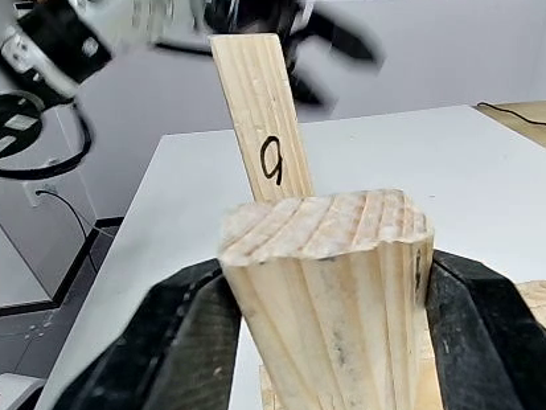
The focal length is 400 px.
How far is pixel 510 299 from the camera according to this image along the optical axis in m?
0.062

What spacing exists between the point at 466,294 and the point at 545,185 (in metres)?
0.594

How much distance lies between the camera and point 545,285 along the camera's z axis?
0.348 m

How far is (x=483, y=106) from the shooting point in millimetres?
945

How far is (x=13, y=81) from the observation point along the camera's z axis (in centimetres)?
34.9

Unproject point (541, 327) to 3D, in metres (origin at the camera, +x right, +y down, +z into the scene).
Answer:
(0.041, 0.019, 0.056)

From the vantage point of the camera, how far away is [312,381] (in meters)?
0.098

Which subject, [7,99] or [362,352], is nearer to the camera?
[362,352]

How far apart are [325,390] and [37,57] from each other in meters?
0.361

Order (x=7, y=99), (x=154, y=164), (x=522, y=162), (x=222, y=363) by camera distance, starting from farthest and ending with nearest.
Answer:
1. (x=154, y=164)
2. (x=522, y=162)
3. (x=7, y=99)
4. (x=222, y=363)

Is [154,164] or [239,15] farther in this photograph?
[154,164]

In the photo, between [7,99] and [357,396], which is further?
[7,99]

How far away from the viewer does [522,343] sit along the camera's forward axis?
54mm

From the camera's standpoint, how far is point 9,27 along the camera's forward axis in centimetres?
36.2

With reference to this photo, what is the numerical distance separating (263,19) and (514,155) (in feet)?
1.685

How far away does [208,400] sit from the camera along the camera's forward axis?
0.072 metres

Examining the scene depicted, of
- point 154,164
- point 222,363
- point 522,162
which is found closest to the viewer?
point 222,363

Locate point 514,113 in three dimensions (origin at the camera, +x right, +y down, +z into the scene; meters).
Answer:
(0.547, -0.210, 0.876)

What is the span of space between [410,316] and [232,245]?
0.045 meters

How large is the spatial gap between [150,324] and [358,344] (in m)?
0.049

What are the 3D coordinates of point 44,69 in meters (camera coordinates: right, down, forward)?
(-0.179, -0.105, 0.359)

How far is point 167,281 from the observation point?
8.1 cm

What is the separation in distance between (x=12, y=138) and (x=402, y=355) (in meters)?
0.373
